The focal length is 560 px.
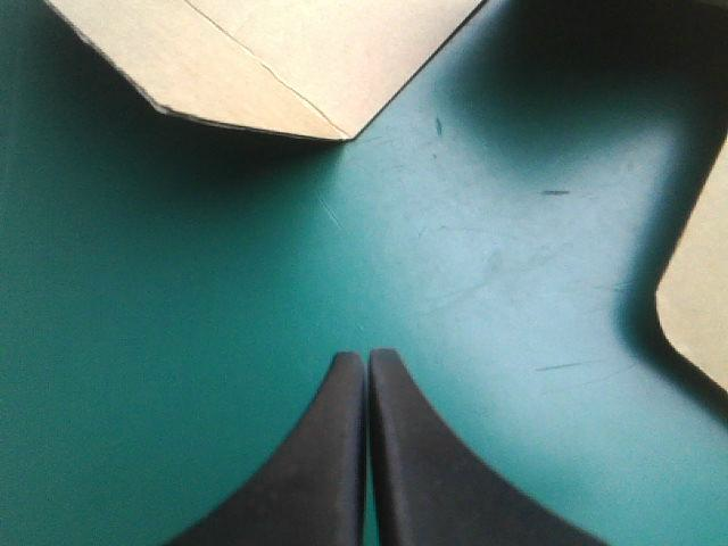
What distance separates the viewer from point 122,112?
0.762 feet

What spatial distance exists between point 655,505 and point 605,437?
23 millimetres

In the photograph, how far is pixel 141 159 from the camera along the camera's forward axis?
0.226m

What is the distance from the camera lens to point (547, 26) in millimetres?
216

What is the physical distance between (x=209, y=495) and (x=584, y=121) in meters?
0.185

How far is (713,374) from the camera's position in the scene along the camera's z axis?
175 millimetres

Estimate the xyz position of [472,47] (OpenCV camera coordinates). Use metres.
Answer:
(0.044, -0.076, 0.218)

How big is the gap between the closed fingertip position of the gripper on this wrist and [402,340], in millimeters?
77

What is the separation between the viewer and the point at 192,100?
0.136m

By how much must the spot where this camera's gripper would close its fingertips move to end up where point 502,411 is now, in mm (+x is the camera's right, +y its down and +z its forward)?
(45, 23, 66)

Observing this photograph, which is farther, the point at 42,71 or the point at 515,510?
the point at 42,71

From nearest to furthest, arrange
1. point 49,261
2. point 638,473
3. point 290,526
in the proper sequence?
point 290,526, point 638,473, point 49,261

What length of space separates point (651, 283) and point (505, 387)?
0.059 m

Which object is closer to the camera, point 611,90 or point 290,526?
point 290,526

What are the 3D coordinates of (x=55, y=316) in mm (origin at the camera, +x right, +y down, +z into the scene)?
(-115, 27, 215)

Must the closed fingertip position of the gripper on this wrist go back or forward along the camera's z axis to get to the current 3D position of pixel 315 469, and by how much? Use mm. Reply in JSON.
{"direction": "back", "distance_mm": 45}

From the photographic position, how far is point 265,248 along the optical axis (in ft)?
0.690

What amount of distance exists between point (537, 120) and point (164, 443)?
177 millimetres

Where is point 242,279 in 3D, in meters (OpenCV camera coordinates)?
(-0.043, 0.013, 0.209)

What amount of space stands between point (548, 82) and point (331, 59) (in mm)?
84

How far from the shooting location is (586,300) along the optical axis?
190 mm

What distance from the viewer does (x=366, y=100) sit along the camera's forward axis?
219mm

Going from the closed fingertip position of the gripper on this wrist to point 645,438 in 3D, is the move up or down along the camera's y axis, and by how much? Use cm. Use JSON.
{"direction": "down", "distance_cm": 2.9}

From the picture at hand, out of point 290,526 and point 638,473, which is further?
point 638,473

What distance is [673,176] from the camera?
0.196m

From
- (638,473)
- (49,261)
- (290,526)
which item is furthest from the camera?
(49,261)

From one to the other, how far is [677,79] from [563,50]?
4.1 cm
